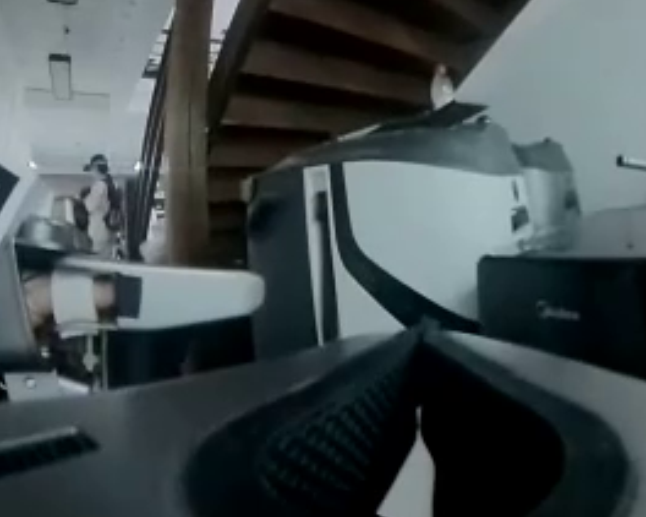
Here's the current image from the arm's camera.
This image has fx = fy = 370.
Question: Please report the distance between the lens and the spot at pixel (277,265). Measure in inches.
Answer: About 35.8 inches

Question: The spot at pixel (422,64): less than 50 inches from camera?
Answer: No

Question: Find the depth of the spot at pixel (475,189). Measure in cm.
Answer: About 63.9 centimeters

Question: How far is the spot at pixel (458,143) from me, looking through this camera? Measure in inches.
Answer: About 25.5 inches

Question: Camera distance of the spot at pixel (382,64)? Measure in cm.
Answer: About 165.4 centimeters

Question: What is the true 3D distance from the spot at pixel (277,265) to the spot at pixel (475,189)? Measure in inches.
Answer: About 19.4 inches

